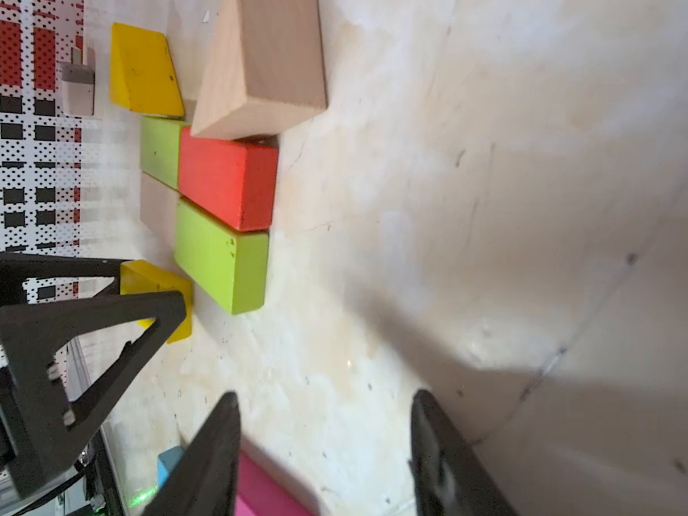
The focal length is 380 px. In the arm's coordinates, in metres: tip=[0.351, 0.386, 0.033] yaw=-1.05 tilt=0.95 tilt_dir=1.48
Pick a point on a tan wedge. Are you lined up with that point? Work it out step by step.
Tan wedge: pixel (266, 48)
Going straight down, the gripper lands at: (377, 391)
Gap right in the picture ≈ -0.017 m
Gap up in the picture ≈ 0.091 m
Picture right, in the arm's axes = (cos(yaw), sin(yaw)) = (cos(-1.05), sin(-1.05)) = (0.498, -0.867)
Picture up, in the arm's axes = (-sin(yaw), cos(yaw)) = (0.867, 0.498)
Move = gap right × picture right + gap up × picture up = -0.017 × (0.498, -0.867) + 0.091 × (0.867, 0.498) = (0.070, 0.060) m
New position = tip + move = (0.351, 0.386) + (0.070, 0.060) = (0.421, 0.446) m
Length of the move = √(0.070² + 0.060²) = 0.092 m
Lined up (within 0.02 m)? 0.092 ≥ 0.02, so no
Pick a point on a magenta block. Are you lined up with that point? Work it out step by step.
Magenta block: pixel (273, 510)
Going straight down, the gripper lands at: (377, 391)
Gap right in the picture ≈ -0.041 m
Gap up in the picture ≈ -0.051 m
Picture right, in the arm's axes = (cos(yaw), sin(yaw)) = (cos(-1.05), sin(-1.05)) = (0.498, -0.867)
Picture up, in the arm's axes = (-sin(yaw), cos(yaw)) = (0.867, 0.498)
Move = gap right × picture right + gap up × picture up = -0.041 × (0.498, -0.867) + (-0.051) × (0.867, 0.498) = (-0.065, 0.010) m
New position = tip + move = (0.351, 0.386) + (-0.065, 0.010) = (0.286, 0.396) m
Length of the move = √((-0.065)² + 0.010²) = 0.066 m
Lined up (within 0.02 m)? 0.066 ≥ 0.02, so no
